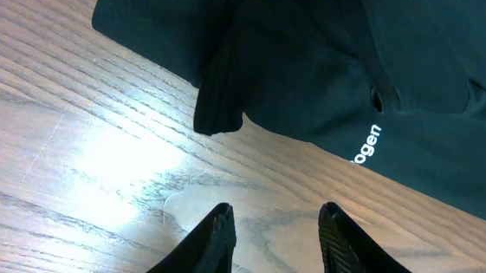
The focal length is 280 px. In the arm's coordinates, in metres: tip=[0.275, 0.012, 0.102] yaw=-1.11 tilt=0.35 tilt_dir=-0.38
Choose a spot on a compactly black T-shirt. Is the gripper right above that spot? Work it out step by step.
Compactly black T-shirt: at (380, 57)
Where the gripper would land: (233, 129)
Error right in the image ≈ 0.104 m
Error up in the image ≈ 0.052 m
Image right, in the arm's axes = (cos(yaw), sin(yaw)) = (cos(-1.11), sin(-1.11)) = (0.445, -0.896)
Image up, in the arm's axes = (-sin(yaw), cos(yaw)) = (0.896, 0.445)
Move = error right × image right + error up × image up = 0.104 × (0.445, -0.896) + 0.052 × (0.896, 0.445) = (0.093, -0.070) m
Goal = tip + move = (0.275, 0.012) + (0.093, -0.070) = (0.368, -0.058) m
Distance to move = √(0.093² + (-0.070)²) = 0.116 m
Lined up (within 0.02 m)? 0.116 ≥ 0.02, so no
